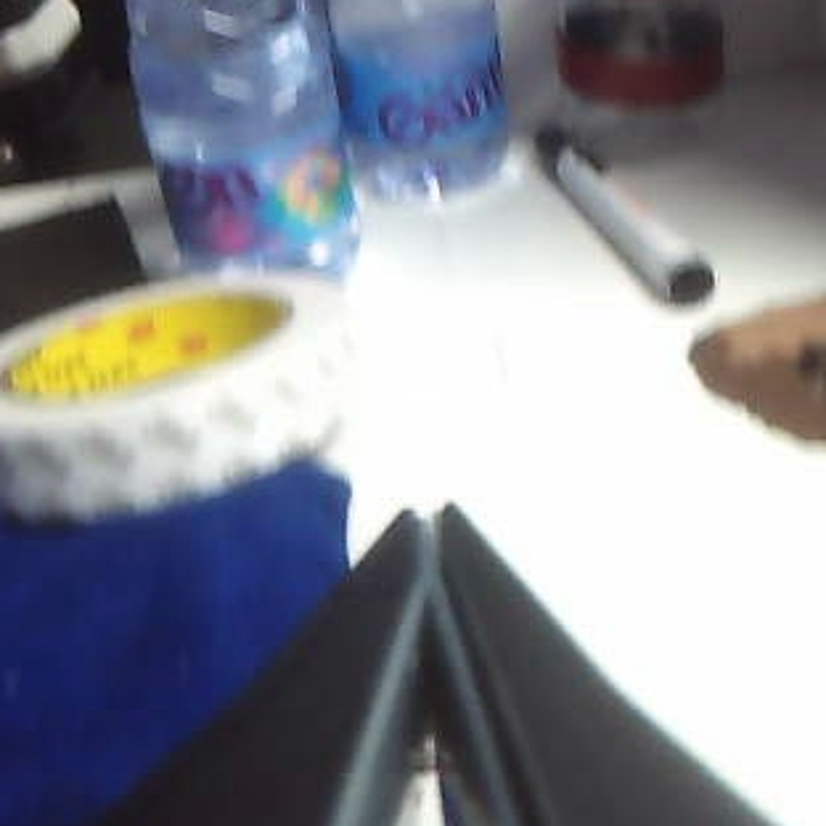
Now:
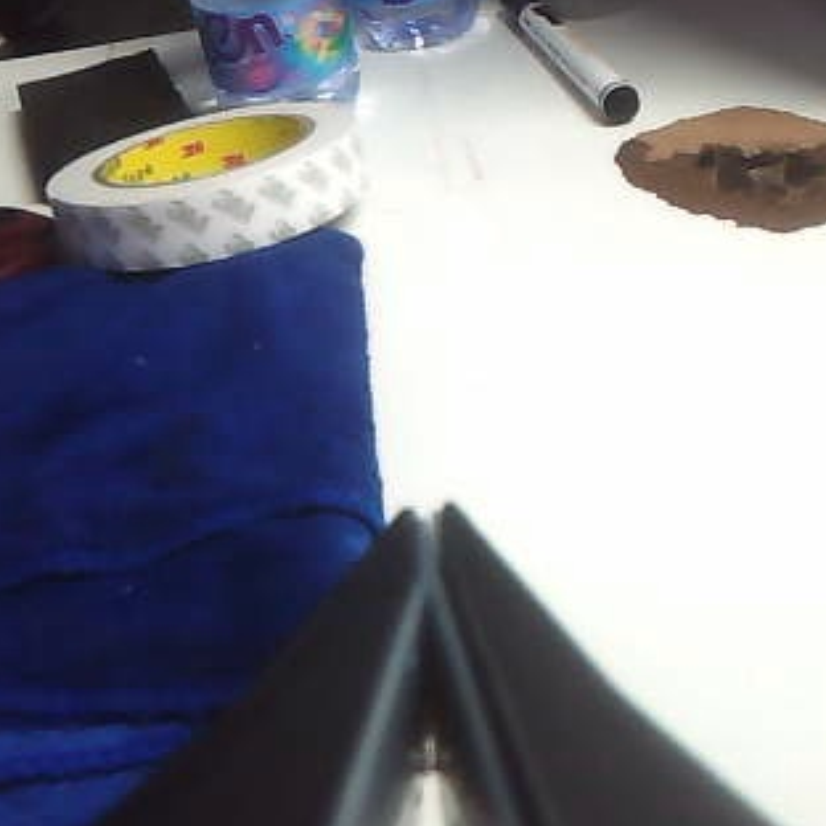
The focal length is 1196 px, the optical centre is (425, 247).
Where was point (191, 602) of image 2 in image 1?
out of view
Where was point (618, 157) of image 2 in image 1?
[690, 354]
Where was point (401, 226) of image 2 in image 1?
[403, 452]
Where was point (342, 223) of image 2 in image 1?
[324, 452]
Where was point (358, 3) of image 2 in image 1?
[361, 147]
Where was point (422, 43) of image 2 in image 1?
[438, 194]
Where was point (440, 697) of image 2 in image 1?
on the gripper
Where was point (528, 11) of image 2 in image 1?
[568, 158]
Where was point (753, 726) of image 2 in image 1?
out of view
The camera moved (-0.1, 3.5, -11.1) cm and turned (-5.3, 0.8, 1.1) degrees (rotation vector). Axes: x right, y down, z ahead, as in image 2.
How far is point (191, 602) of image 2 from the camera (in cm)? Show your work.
Same point in image 1: out of view, so can't triangulate
Depth ≈ 30.1 cm
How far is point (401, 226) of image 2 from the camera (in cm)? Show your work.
Same point in image 1: (403, 452)
Lens distortion: small
Without the rotation = (403, 452) rotated by (5.3, -0.8, -1.1) degrees = (389, 340)
Parallax in y = 340 - 226 = 114 px
Pixels from centre = 340 - 247 = 93 px
Depth = (focal length × move down - pixels from centre × move ahead) / parallax = (1196 × 3.5 - 93 × (-11.1)) / 114 = (4186 - (-1032.3)) / 114 = 5218.3 / 114 = 45.8 cm
